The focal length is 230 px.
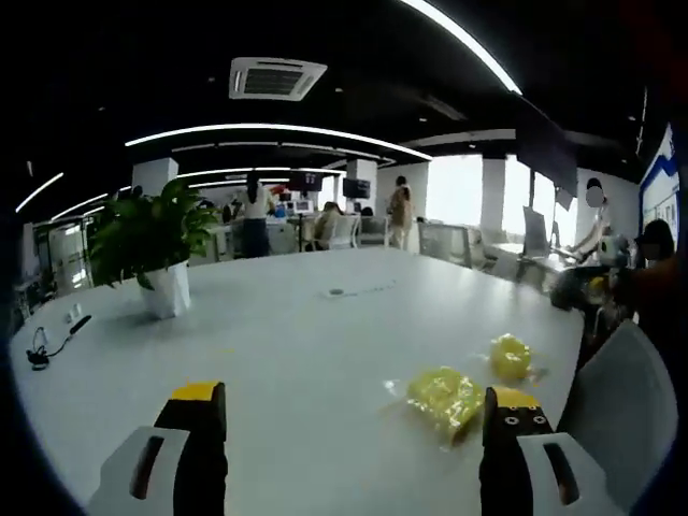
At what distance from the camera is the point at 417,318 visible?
47.9 centimetres

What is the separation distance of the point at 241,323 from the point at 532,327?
2.179 ft

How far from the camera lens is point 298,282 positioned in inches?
25.36

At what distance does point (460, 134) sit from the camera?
10.316 feet

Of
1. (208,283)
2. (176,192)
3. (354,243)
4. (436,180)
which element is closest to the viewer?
(176,192)

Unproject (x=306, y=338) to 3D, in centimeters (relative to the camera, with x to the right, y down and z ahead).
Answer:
(-8.5, 10.4, 38.3)

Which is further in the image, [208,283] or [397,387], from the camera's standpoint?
[208,283]

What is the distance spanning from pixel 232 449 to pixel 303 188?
337.8 centimetres

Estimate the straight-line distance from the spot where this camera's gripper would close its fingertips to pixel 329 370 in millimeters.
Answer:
207

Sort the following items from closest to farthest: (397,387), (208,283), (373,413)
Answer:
(373,413), (397,387), (208,283)

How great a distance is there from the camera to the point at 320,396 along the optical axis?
10.28 inches

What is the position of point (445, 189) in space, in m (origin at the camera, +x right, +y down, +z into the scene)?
(2.024, -2.001, 4.566)

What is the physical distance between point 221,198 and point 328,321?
20.141ft

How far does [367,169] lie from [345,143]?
1.01m

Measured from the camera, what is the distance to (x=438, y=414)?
0.20 metres

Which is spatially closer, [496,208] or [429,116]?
[429,116]

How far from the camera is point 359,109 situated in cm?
300.9

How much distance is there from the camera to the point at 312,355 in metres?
0.34

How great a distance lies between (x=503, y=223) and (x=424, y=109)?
2.53 m

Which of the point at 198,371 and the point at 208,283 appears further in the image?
the point at 208,283

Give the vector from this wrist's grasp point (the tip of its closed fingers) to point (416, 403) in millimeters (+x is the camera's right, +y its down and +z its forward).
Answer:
(71, 90, 97)

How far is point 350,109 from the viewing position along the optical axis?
3.02 m

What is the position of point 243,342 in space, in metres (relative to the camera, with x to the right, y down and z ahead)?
(-0.191, 0.108, 0.343)

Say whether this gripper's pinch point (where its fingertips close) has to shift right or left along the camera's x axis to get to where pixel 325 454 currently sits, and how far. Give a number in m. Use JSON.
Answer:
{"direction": "left", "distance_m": 0.028}

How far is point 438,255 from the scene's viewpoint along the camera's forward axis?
150.2 centimetres

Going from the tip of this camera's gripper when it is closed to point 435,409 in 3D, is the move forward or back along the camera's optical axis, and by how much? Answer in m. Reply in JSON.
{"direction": "forward", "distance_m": 0.083}

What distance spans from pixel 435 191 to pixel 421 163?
0.87 m
